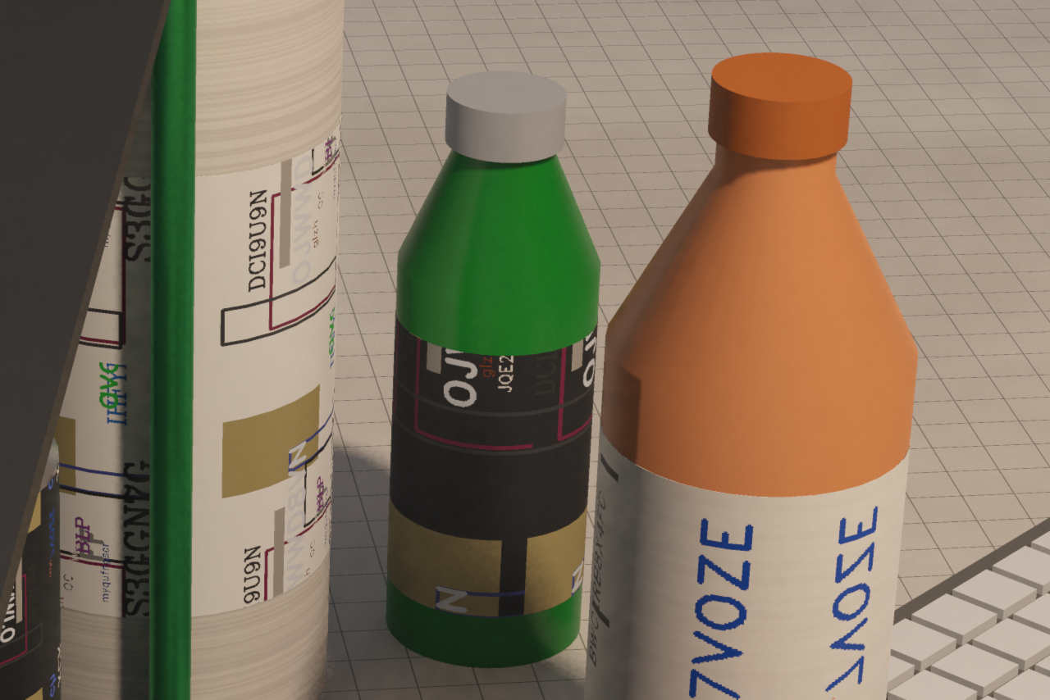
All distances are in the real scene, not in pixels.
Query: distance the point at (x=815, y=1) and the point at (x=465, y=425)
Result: 55.4 cm
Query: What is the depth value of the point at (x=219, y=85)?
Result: 87.6 cm
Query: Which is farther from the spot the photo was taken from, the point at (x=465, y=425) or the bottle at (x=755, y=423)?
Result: the point at (x=465, y=425)
